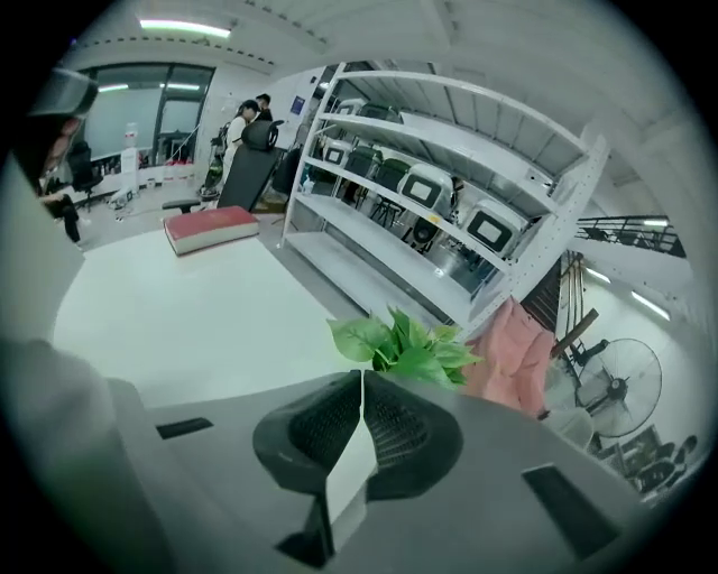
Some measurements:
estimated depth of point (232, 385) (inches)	7.8
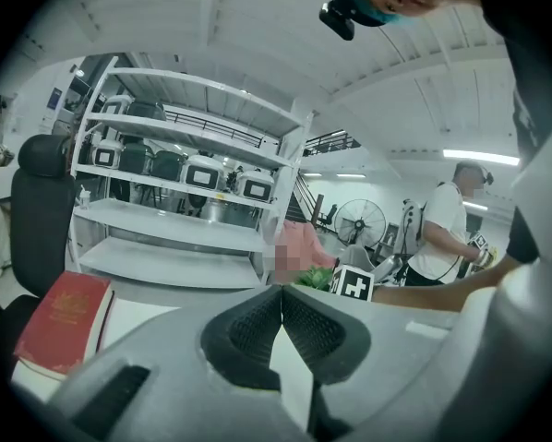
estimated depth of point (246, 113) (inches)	46.2
